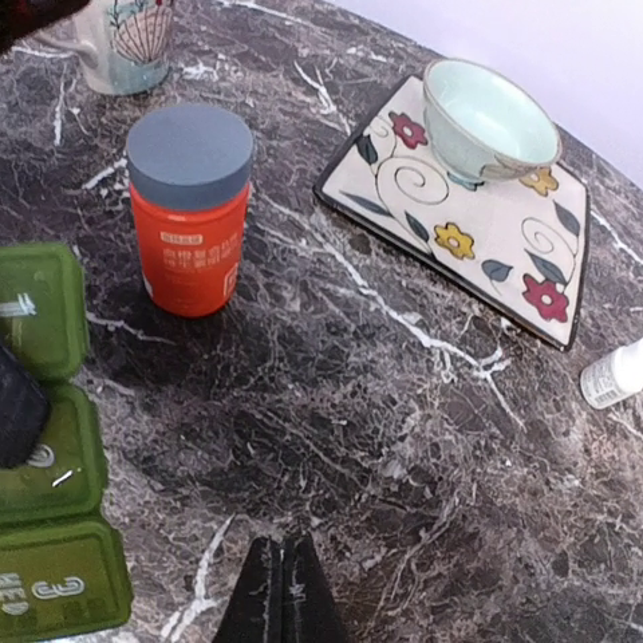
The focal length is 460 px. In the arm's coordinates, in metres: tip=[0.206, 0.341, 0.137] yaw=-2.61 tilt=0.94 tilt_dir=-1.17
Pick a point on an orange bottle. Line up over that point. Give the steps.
Orange bottle: pixel (189, 150)
Where the gripper would land: (234, 549)
Offset right in the image ~ -0.033 m
Offset up in the image ~ 0.139 m
Image right, in the arm's axes = (cos(yaw), sin(yaw)) = (cos(-2.61), sin(-2.61)) = (-0.862, -0.507)
Image up, in the arm's axes = (-sin(yaw), cos(yaw)) = (0.507, -0.862)
Move = offset right * image right + offset up * image up = -0.033 * (-0.862, -0.507) + 0.139 * (0.507, -0.862) = (0.099, -0.103) m
New position = tip + move = (0.206, 0.341) + (0.099, -0.103) = (0.305, 0.238) m
Distance to move = sqrt(0.099**2 + (-0.103)**2) = 0.143 m
Lined up already (within 0.02 m)? 0.143 >= 0.02, so no
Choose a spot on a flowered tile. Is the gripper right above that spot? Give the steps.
Flowered tile: pixel (508, 240)
Where the gripper would land: (234, 549)
Offset right in the image ~ 0.195 m
Offset up in the image ~ 0.204 m
Image right, in the arm's axes = (cos(yaw), sin(yaw)) = (cos(-2.61), sin(-2.61)) = (-0.862, -0.507)
Image up, in the arm's axes = (-sin(yaw), cos(yaw)) = (0.507, -0.862)
Move = offset right * image right + offset up * image up = 0.195 * (-0.862, -0.507) + 0.204 * (0.507, -0.862) = (-0.065, -0.275) m
New position = tip + move = (0.206, 0.341) + (-0.065, -0.275) = (0.141, 0.066) m
Distance to move = sqrt((-0.065)**2 + (-0.275)**2) = 0.283 m
Lined up (within 0.02 m)? 0.283 >= 0.02, so no
